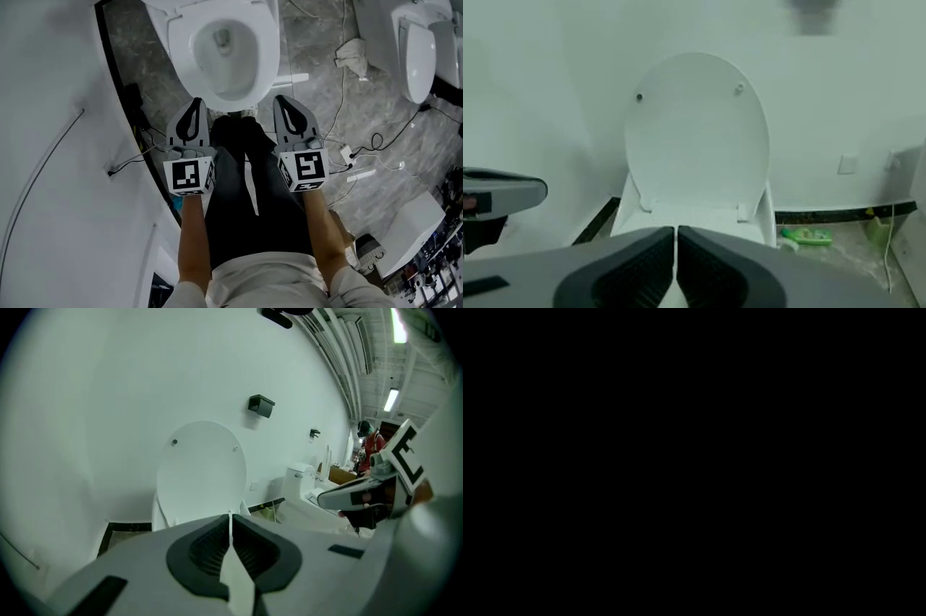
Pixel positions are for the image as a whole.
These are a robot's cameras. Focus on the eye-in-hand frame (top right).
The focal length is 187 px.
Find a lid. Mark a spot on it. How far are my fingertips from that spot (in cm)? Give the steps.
Where the fingertips would meet: pixel (668, 223), depth: about 10.7 cm
Lid: pixel (697, 140), depth: about 45.5 cm
Ahead = object depth - fingertip depth = 45.5 - 10.7 = 34.8 cm
Right of the fingertips: about 4.7 cm
Down from the fingertips: about -4.2 cm
Straight-line distance = sqrt(ahead^2 + right^2 + down^2) = sqrt(34.8^2 + 4.7^2 + (-4.2)^2) = 35.4 cm
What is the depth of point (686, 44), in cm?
65.8
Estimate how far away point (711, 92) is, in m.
0.420
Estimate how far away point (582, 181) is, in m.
0.939
